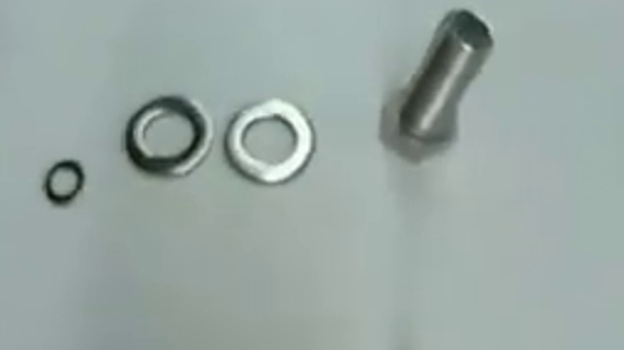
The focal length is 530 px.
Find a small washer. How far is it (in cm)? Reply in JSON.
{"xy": [275, 109], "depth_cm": 20.5}
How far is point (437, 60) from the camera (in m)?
0.16
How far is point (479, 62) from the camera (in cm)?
15.6
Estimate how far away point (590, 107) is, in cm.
23.1
